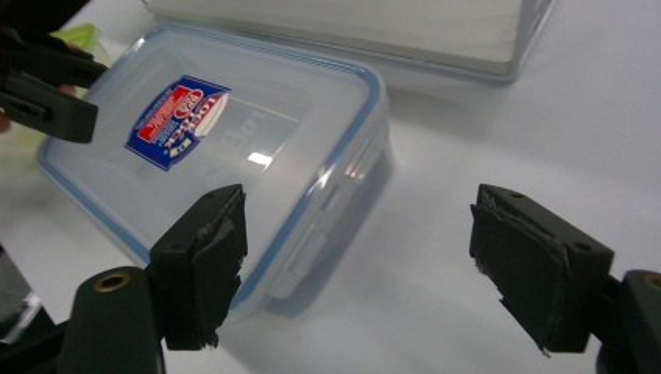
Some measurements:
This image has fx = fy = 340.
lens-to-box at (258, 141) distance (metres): 0.149
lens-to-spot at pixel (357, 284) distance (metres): 0.176
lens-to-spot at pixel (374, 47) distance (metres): 0.239
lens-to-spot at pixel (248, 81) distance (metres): 0.170
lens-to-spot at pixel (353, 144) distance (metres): 0.140
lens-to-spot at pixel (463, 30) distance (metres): 0.213
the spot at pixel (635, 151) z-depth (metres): 0.162
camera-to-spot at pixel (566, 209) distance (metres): 0.160
